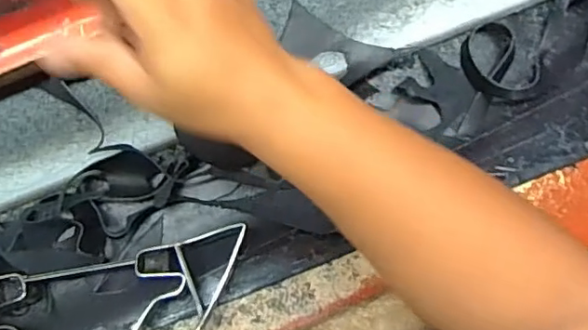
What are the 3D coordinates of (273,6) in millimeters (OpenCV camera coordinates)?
(-19, -141, 509)

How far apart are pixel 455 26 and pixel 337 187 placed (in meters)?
0.273

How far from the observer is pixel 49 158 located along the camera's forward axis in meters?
0.473

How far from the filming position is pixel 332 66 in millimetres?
504

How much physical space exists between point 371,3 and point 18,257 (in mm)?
377

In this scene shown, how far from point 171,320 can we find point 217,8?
299 millimetres

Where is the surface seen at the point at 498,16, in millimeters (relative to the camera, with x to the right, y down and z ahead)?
(181, -135, 535)

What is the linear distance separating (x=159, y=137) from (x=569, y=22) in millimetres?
391

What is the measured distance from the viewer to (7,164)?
0.470 m

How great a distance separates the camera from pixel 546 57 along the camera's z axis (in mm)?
555

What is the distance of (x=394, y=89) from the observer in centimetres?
54.2

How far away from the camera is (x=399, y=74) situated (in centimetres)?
54.5

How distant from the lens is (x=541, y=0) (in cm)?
54.2

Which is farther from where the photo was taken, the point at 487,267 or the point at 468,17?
the point at 468,17

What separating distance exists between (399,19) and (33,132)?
1.089 feet

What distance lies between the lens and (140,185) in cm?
49.5

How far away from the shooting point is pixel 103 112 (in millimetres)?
484

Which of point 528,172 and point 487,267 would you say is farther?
point 528,172

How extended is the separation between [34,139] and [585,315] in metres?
0.414

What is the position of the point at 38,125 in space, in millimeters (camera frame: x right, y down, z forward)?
(-219, -34, 478)

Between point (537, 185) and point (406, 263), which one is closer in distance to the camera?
point (406, 263)
